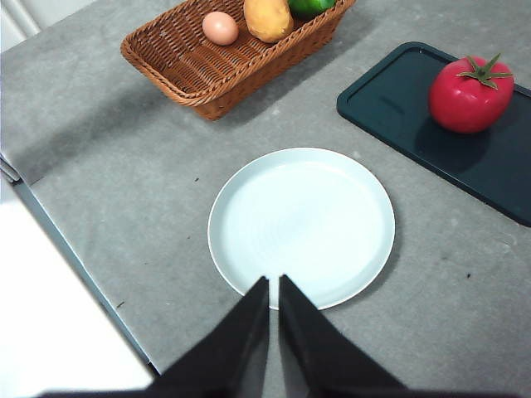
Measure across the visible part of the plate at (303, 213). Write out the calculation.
Actual span: about 18.5 cm
Edges: (208, 228), (394, 228)
Apparent span = 394 - 208 = 186 px
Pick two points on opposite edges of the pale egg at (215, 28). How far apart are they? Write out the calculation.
Actual span: about 5.0 cm
Edges: (202, 28), (237, 28)
Apparent span = 237 - 202 = 35 px
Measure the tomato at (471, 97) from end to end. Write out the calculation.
Actual span: about 7.7 cm
Edges: (468, 56), (474, 131)
Apparent span = sqrt((474 - 468)^2 + (131 - 56)^2) = 75 px
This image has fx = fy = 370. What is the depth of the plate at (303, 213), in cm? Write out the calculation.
Depth = focal length * actual span / apparent span = 370 * 18.5 / 186 = 36.8 cm
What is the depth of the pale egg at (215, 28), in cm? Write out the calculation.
Depth = focal length * actual span / apparent span = 370 * 5.0 / 35 = 52.9 cm
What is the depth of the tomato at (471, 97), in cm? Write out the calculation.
Depth = focal length * actual span / apparent span = 370 * 7.7 / 75 = 38.0 cm
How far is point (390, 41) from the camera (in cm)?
52.7
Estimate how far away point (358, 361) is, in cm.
7.4
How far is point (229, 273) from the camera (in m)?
0.360
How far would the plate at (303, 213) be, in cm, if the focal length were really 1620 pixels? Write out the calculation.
Depth = focal length * actual span / apparent span = 1620 * 18.5 / 186 = 161.1 cm
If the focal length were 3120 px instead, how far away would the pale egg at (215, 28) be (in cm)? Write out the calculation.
Depth = focal length * actual span / apparent span = 3120 * 5.0 / 35 = 445.7 cm
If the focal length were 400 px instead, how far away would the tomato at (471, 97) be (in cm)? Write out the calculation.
Depth = focal length * actual span / apparent span = 400 * 7.7 / 75 = 41.1 cm
